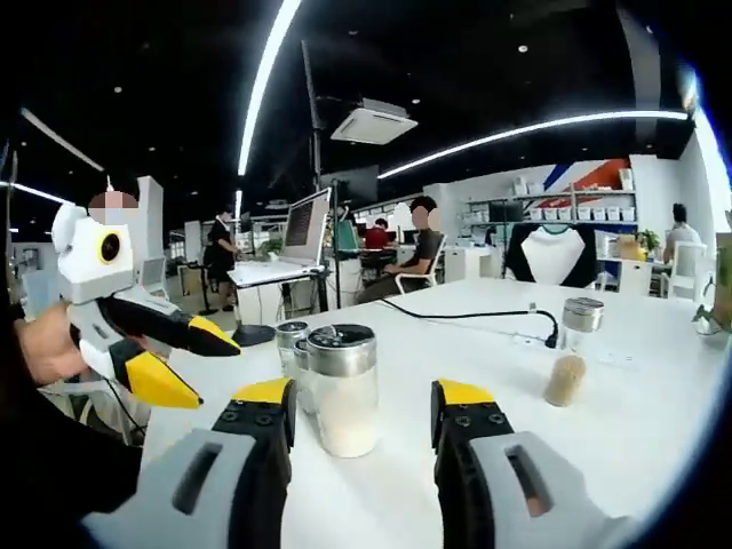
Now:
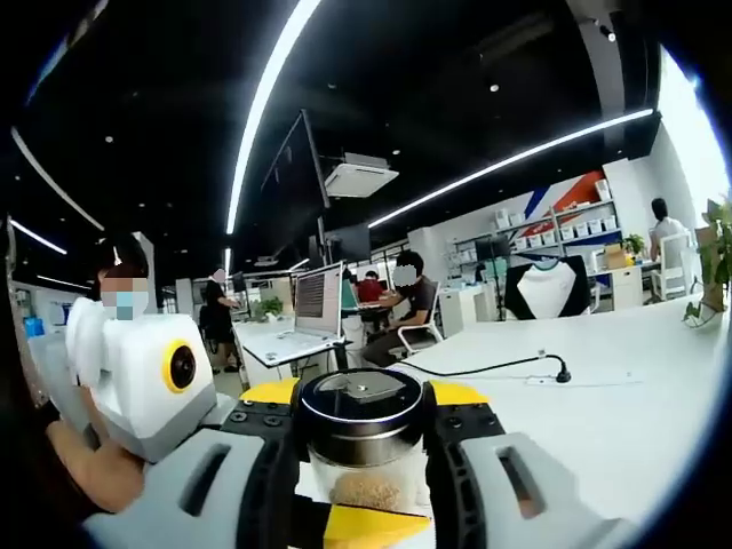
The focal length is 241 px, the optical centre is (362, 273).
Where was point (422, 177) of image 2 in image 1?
[441, 132]
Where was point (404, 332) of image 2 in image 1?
[402, 279]
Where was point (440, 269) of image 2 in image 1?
[452, 227]
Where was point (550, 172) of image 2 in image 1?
[575, 148]
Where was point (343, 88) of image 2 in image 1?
[364, 35]
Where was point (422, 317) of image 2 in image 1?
[423, 267]
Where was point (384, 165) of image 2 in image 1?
[403, 113]
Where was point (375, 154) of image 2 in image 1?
[394, 102]
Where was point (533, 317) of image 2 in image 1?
[533, 280]
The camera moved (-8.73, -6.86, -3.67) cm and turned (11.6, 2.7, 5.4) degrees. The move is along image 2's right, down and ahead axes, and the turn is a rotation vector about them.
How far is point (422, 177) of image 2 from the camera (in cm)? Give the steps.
In image 1: (441, 132)
Lens distortion: too large to triangulate
Estimated depth ≈ 405.9 cm
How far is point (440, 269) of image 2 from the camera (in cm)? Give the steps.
In image 1: (452, 227)
Lens distortion: small
Without the rotation = (452, 227) rotated by (-11.6, -2.7, -5.4) degrees = (435, 269)
Disparity in x = 435 - 440 = -5 px, too small to triangulate
Estimated depth ≈ 601.4 cm
